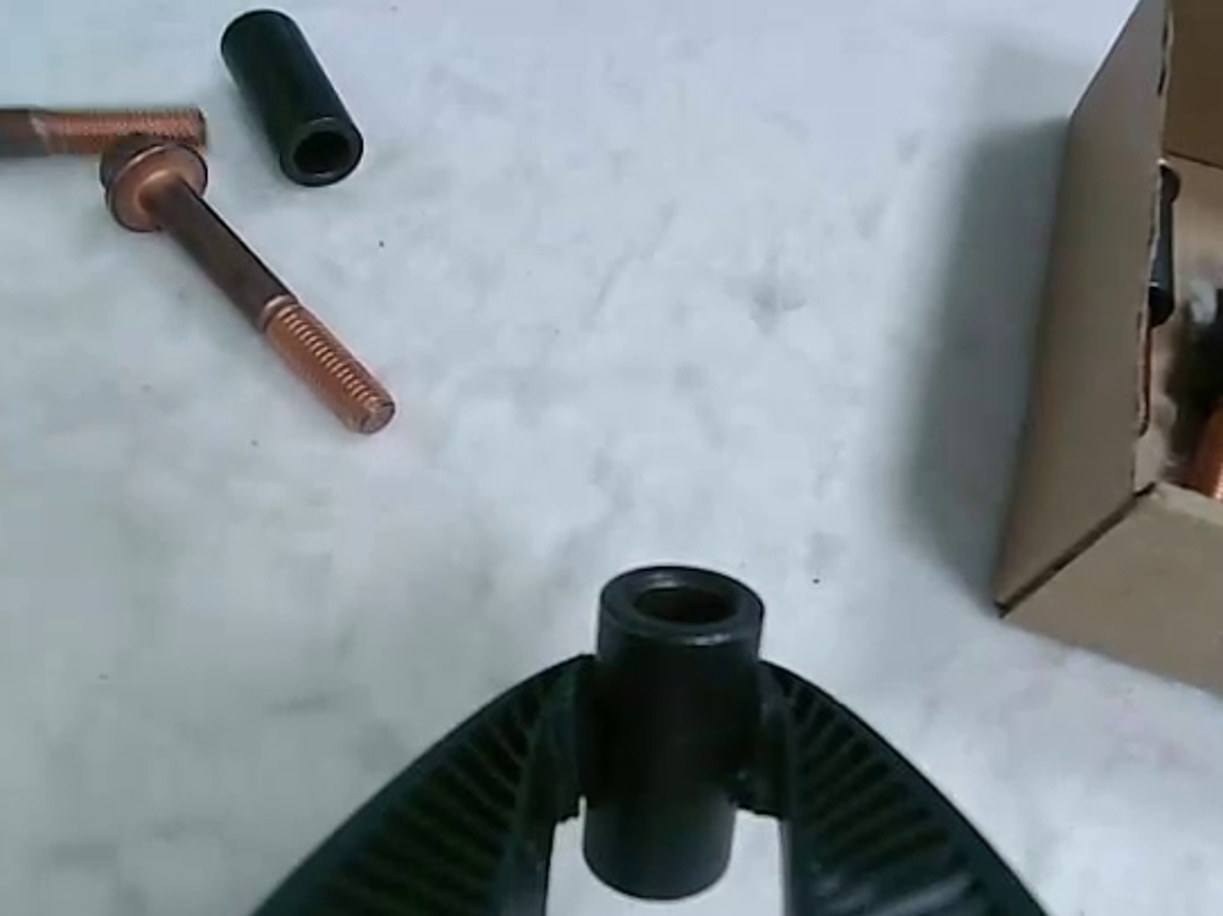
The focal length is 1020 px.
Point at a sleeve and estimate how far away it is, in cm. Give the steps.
Position in the image: (678, 779)
Opposite edges: (666, 566), (685, 897)
Size in the image = sqrt((685 - 666)^2 + (897 - 566)^2) = 332 px
Physical size ≈ 4.2 cm
Depth = focal length * physical size / size in the image = 1020 * 4.2 / 332 = 12.9 cm
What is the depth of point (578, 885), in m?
0.164
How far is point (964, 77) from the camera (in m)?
0.262
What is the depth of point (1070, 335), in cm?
20.5
